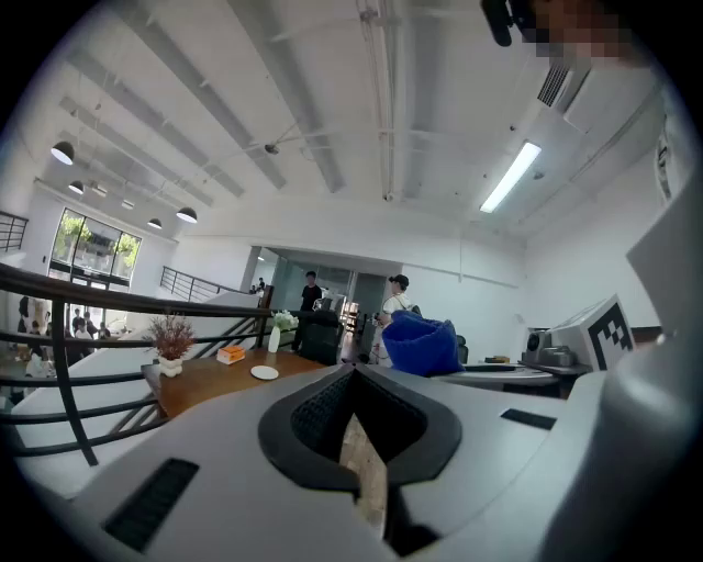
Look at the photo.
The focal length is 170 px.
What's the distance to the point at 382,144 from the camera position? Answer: About 1842 millimetres.
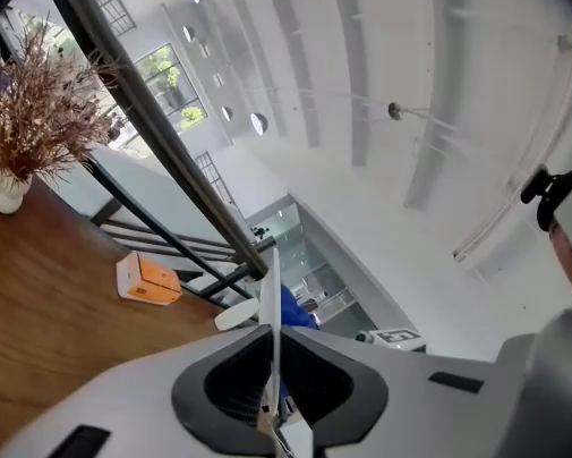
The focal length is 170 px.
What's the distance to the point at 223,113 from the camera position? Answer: About 5272 millimetres.
